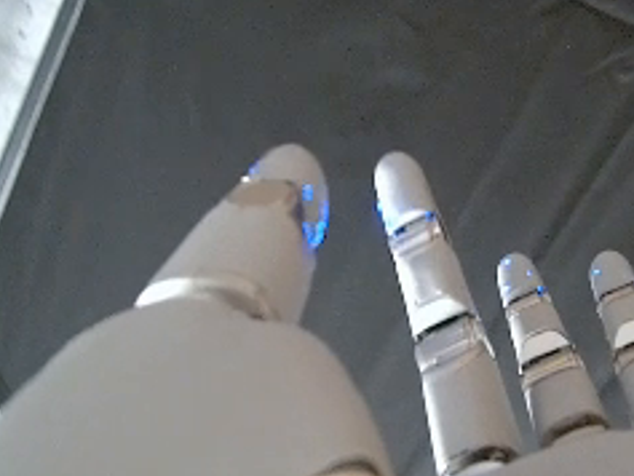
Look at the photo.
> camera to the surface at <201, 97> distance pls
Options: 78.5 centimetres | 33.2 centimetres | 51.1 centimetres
78.5 centimetres
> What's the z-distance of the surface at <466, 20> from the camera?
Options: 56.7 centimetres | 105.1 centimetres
56.7 centimetres
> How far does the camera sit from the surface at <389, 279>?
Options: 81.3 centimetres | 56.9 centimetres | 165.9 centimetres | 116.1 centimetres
56.9 centimetres
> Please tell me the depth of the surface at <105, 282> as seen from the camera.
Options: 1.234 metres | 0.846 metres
0.846 metres
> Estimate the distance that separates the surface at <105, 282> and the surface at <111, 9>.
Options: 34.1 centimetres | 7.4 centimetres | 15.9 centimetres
34.1 centimetres
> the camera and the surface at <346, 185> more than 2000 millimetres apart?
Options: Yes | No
No
